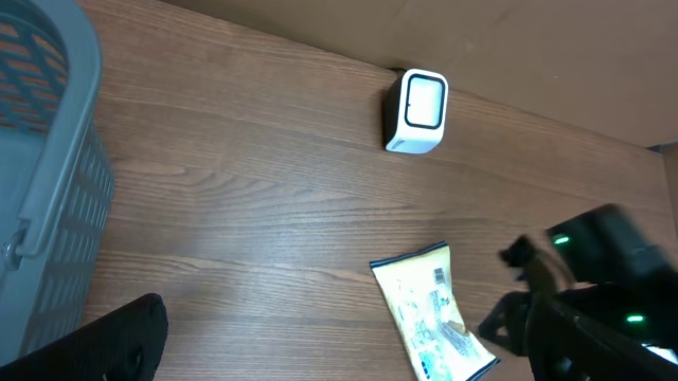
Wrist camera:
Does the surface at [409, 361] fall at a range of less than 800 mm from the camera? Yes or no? yes
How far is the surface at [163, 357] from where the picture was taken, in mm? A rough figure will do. 426
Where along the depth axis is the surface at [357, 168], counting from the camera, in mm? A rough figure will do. 580
